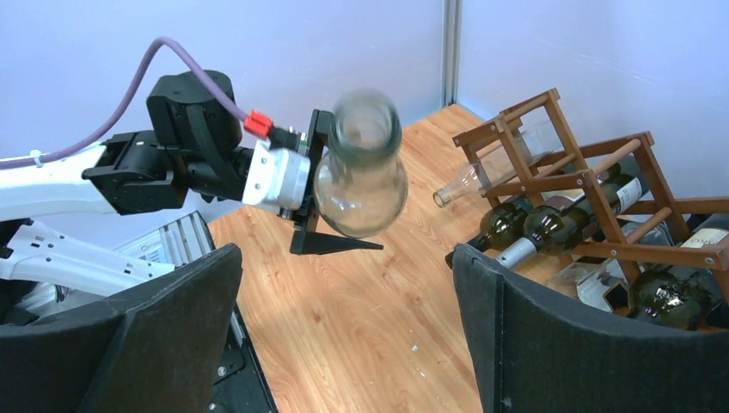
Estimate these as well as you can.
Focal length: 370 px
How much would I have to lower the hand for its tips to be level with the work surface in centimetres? 47.2 centimeters
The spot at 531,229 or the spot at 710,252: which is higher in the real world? The spot at 710,252
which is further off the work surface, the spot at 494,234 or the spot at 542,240 The spot at 542,240
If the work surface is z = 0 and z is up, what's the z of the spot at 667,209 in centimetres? 16.5 centimeters
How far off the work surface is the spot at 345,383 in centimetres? 0.0 centimeters
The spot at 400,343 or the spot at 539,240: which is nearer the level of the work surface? The spot at 400,343
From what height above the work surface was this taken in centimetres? 59.4 centimeters
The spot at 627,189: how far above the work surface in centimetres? 18.0 centimeters
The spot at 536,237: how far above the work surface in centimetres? 16.7 centimeters
